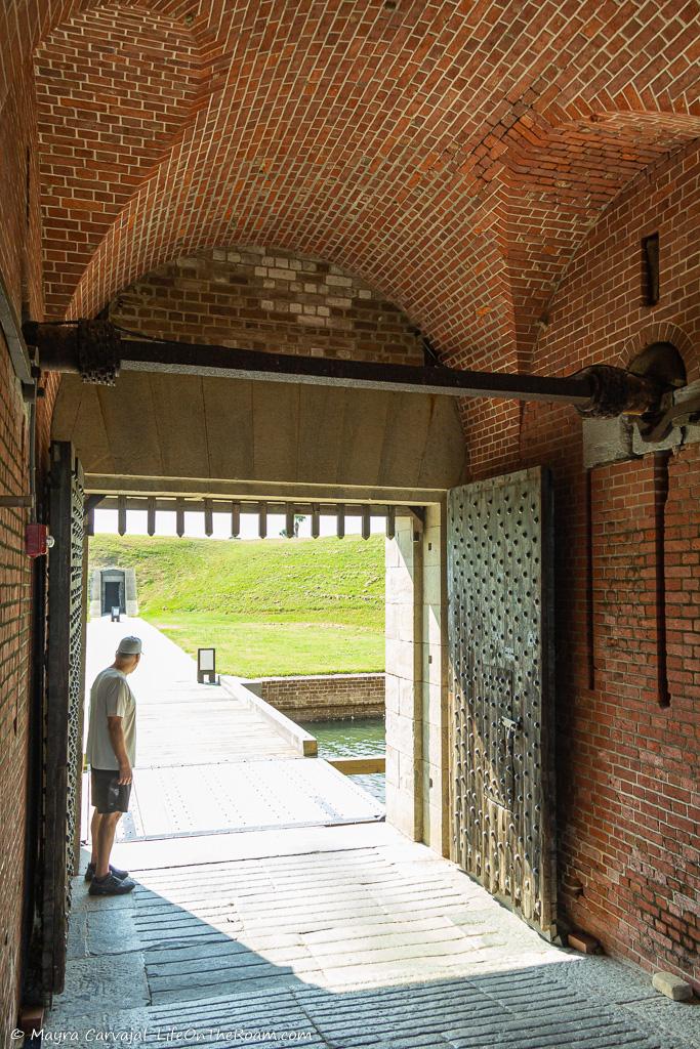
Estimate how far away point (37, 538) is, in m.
3.379
